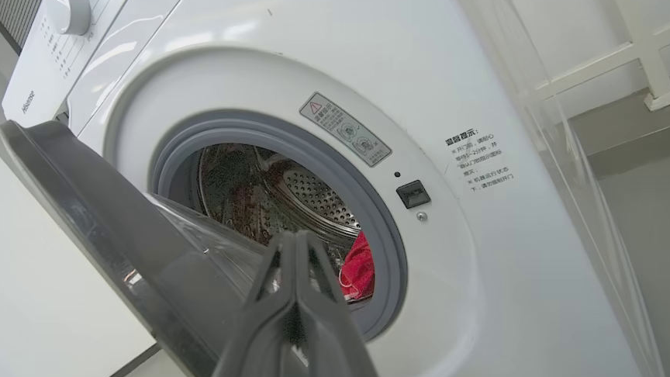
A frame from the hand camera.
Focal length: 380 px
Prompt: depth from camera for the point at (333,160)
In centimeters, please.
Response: 34.9 cm.

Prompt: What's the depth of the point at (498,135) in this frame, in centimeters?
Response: 27.3 cm.

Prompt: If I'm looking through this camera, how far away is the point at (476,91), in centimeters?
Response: 26.5 cm.

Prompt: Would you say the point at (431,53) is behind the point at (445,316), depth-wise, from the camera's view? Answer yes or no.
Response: No.

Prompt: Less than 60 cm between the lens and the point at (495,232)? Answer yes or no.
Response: Yes.

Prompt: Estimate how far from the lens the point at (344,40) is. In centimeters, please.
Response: 28.3 cm.

